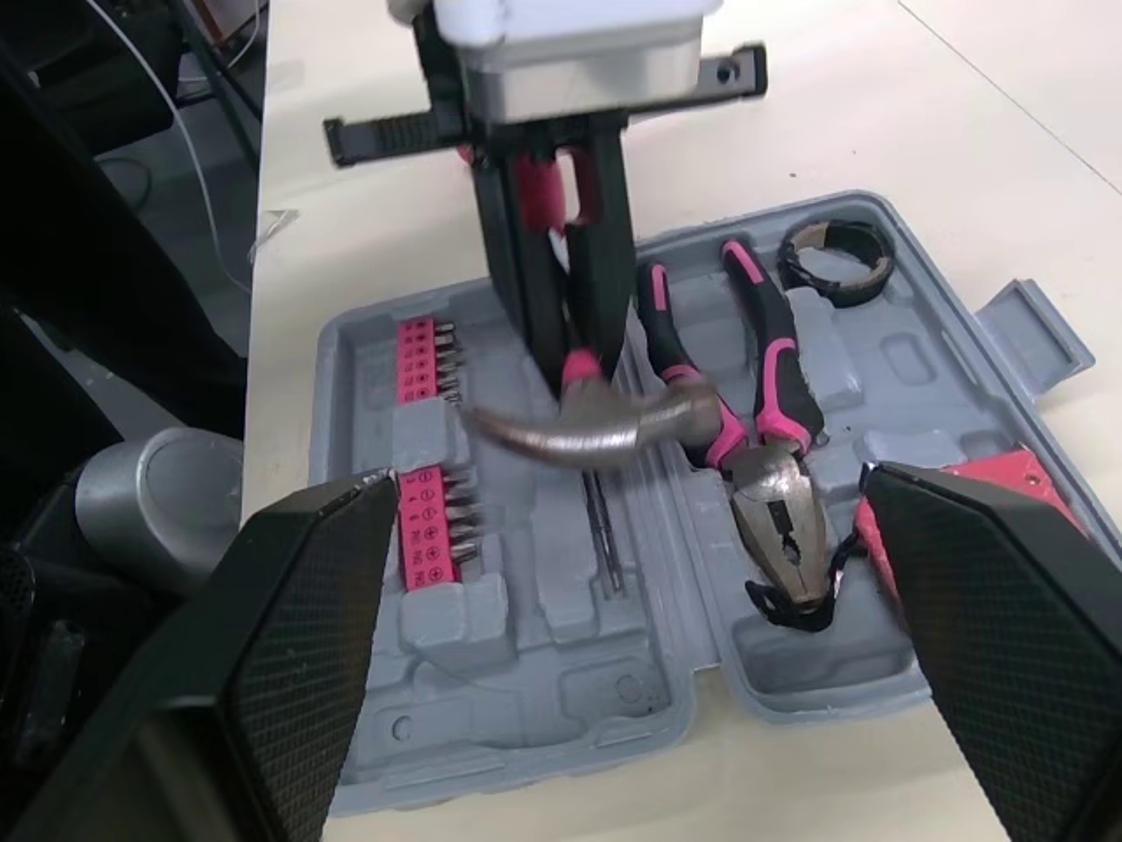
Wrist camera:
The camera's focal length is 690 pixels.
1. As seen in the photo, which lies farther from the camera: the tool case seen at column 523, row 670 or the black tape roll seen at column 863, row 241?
the black tape roll
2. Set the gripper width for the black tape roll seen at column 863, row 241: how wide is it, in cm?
about 4.4 centimetres
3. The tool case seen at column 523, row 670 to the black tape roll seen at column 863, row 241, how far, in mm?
about 216 millimetres
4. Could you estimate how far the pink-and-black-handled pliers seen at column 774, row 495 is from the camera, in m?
about 0.222 metres
